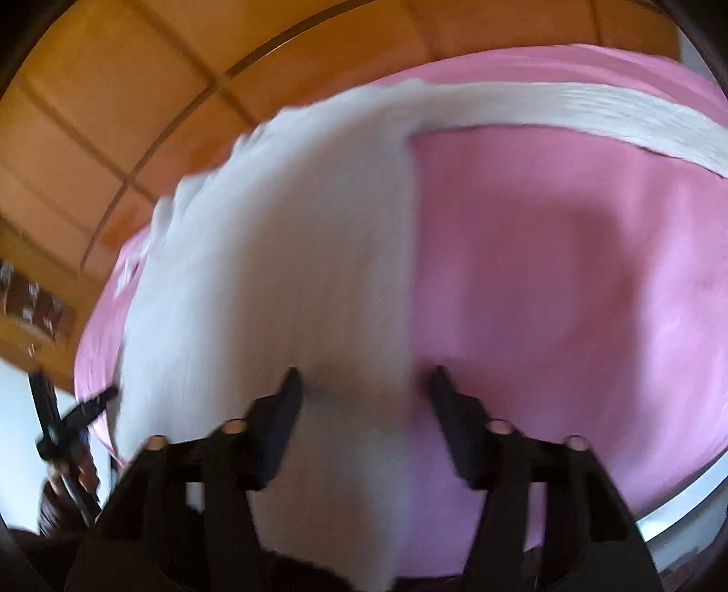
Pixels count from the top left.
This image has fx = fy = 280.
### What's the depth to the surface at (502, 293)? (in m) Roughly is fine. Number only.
0.13

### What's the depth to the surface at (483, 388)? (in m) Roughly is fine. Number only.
0.11

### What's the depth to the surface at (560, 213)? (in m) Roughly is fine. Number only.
0.13

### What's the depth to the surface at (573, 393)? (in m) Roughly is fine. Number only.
0.09

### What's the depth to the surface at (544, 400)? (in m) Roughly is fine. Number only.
0.10

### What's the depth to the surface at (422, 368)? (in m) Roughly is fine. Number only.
0.13

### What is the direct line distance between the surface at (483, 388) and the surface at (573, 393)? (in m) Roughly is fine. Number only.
0.04

